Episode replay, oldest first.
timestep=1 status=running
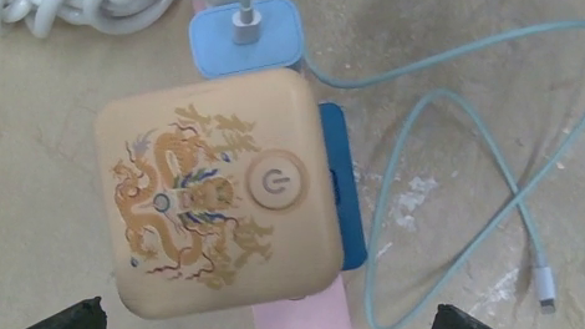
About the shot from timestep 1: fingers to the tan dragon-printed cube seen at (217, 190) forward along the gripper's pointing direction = 11 mm
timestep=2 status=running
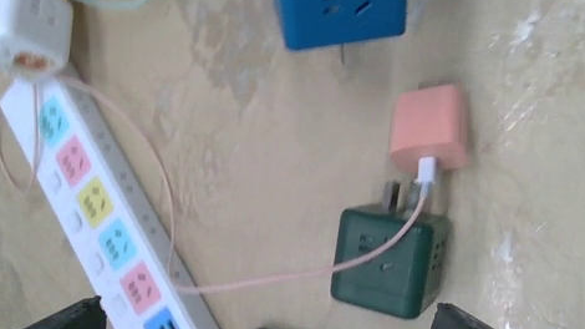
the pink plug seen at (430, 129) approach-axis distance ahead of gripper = 166 mm
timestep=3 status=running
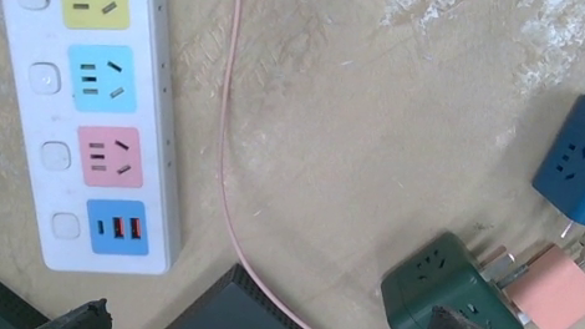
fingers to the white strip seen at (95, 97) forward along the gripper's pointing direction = 159 mm
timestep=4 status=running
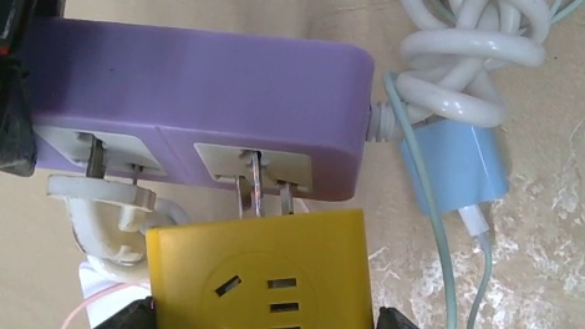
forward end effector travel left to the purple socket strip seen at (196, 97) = 39 mm
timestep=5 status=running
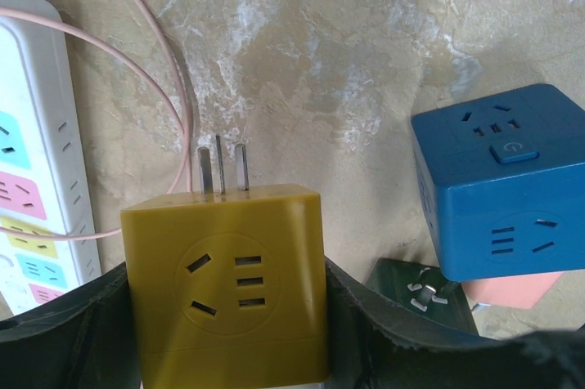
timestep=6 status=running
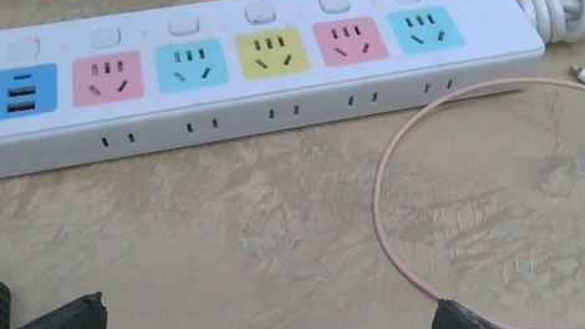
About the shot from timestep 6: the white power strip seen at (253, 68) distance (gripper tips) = 161 mm
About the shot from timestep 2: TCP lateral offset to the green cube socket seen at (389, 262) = 62 mm to the right
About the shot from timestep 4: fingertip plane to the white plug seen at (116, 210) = 30 mm
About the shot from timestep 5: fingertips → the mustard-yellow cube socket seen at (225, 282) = 47 mm
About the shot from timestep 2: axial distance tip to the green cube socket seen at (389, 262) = 108 mm
